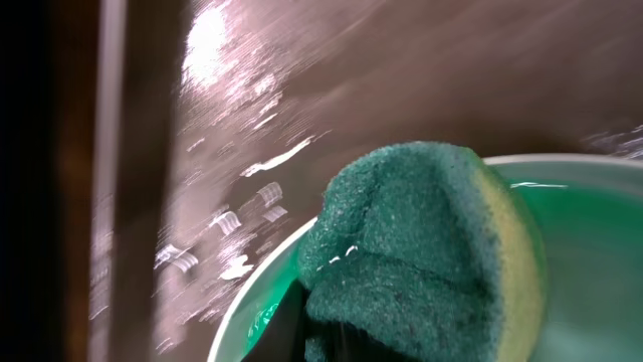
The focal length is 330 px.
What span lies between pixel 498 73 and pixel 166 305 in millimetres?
134

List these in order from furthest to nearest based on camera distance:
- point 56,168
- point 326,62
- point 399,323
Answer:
point 56,168 → point 326,62 → point 399,323

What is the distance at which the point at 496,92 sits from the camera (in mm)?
87

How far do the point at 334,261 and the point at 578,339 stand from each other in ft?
0.257

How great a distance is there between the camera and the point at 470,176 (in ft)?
0.242

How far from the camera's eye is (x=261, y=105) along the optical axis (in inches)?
3.83

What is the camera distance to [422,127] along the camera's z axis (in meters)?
0.092

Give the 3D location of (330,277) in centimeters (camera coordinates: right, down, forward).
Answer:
(0.2, 2.2, 7.7)

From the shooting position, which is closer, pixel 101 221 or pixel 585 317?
pixel 585 317

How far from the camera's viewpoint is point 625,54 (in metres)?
0.080

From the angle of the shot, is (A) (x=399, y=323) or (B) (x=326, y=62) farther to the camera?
(B) (x=326, y=62)

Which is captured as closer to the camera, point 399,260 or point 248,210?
point 399,260

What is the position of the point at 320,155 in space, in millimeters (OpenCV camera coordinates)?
(0, -8, 98)

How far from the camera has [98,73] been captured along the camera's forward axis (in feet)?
0.338

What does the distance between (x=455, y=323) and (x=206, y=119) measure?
8.8cm

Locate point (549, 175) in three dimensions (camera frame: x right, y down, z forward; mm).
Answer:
(59, -2, 83)

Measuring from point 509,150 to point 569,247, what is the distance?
31 mm

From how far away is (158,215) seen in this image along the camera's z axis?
0.368ft

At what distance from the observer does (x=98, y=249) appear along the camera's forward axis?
12.0 centimetres

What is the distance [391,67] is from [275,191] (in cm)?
5.0

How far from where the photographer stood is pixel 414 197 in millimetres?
77

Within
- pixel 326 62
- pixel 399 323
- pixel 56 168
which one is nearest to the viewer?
pixel 399 323

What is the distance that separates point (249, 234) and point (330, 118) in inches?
1.84
